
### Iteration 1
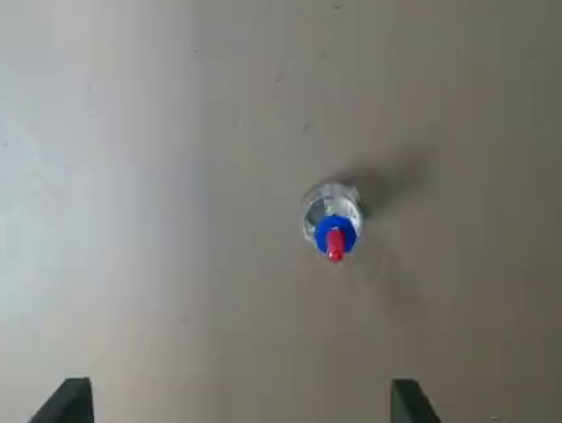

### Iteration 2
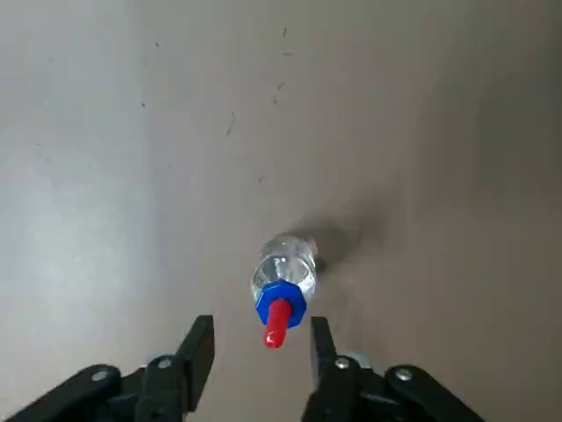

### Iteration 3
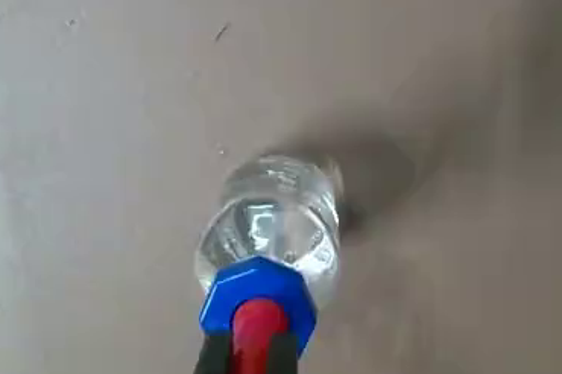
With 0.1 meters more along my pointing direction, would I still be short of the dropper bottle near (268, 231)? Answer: No.
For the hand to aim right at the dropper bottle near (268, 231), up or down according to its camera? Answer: Up.
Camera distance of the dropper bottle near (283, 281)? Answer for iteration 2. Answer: 0.246 meters.
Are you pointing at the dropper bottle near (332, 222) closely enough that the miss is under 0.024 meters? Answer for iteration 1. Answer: No.
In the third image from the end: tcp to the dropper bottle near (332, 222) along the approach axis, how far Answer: 0.278 meters.
